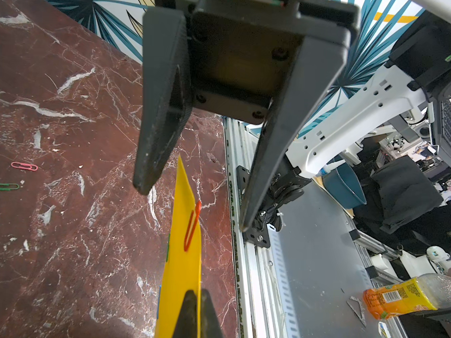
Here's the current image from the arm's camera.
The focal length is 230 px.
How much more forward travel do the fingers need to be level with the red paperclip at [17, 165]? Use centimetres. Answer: 20.1
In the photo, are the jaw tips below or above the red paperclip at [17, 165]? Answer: below
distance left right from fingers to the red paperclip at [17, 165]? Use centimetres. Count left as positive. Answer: 23.2
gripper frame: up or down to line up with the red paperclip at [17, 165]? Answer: down
